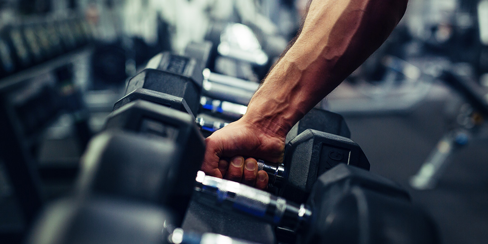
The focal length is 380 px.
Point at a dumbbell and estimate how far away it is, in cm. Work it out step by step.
Pixel: (285, 176)
Endpoints: (109, 115), (367, 168)
Size in the image = sqrt((367 - 109)^2 + (168 - 115)^2) = 263 px
Real size ≈ 35.7 cm
Depth = focal length * real size / size in the image = 380 * 35.7 / 263 = 51.6 cm
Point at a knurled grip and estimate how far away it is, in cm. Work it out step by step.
Pixel: (249, 201)
Endpoints: (196, 185), (307, 219)
Size in the image = sqrt((307 - 196)^2 + (219 - 185)^2) = 116 px
Real size ≈ 12.7 cm
Depth = focal length * real size / size in the image = 380 * 12.7 / 116 = 41.6 cm
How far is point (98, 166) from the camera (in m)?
0.321
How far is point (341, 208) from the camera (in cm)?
36.9
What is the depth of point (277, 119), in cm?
65.7
